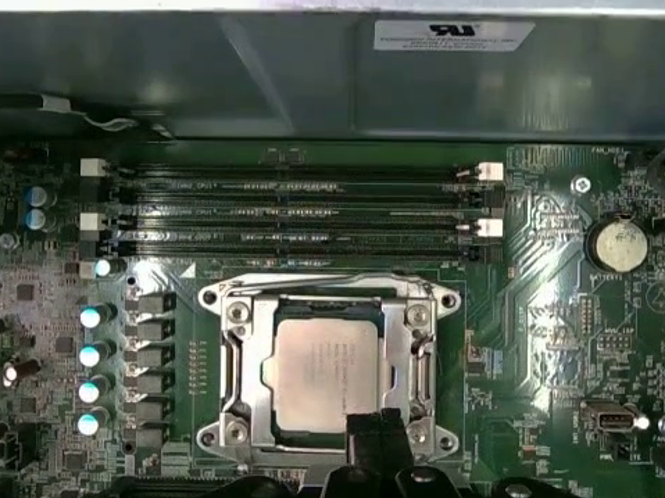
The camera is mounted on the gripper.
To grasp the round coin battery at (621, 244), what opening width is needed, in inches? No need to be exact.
1 inch
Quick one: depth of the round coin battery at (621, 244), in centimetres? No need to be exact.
21 centimetres
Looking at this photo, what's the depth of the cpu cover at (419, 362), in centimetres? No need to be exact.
21 centimetres
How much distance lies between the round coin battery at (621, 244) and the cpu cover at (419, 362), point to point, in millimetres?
90 millimetres
